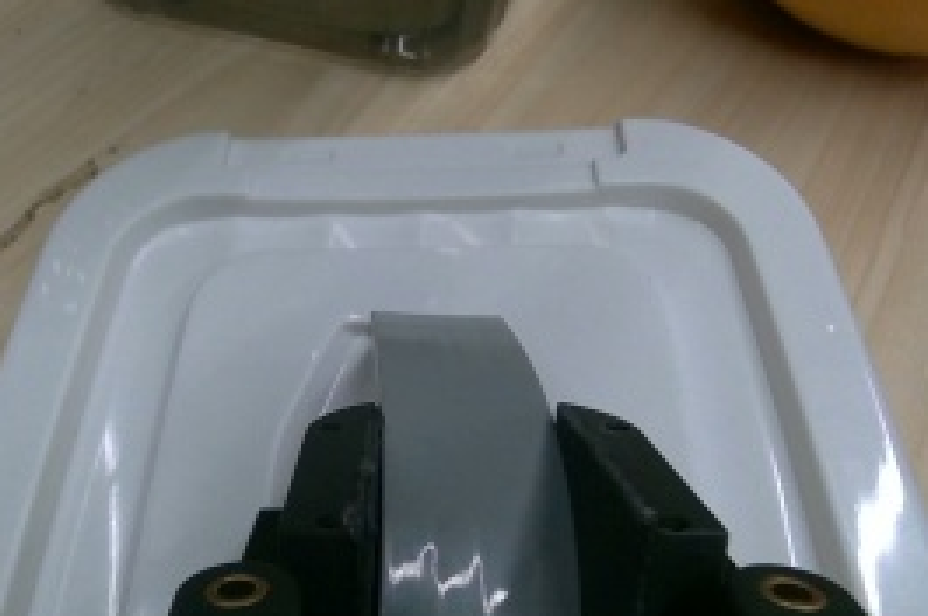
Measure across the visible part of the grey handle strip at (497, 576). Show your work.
Physical span ≈ 2.2 cm
Edge pixels: (382, 574), (575, 579)
Span in pixels = √((575 − 382)² + (579 − 574)²) = 193 px
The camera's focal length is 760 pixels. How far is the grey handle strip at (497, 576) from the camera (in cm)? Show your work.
Distance = focal length × physical span / span in pixels = 760 × 2.2 / 193 = 8.7 cm
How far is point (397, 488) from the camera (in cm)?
9.2
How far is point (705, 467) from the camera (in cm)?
16.0
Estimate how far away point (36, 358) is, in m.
0.155
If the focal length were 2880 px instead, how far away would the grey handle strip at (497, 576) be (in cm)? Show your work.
Distance = focal length × physical span / span in pixels = 2880 × 2.2 / 193 = 32.8 cm
